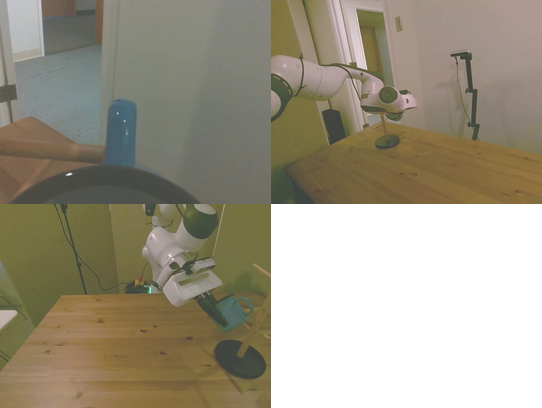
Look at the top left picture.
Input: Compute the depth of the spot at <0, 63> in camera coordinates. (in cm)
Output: 82.1
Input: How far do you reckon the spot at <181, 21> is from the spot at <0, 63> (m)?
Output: 0.545
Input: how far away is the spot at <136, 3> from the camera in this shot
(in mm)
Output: 640
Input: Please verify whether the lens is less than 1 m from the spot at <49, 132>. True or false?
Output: true
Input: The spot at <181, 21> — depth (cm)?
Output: 58.3
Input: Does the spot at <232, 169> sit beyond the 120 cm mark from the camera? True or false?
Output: false
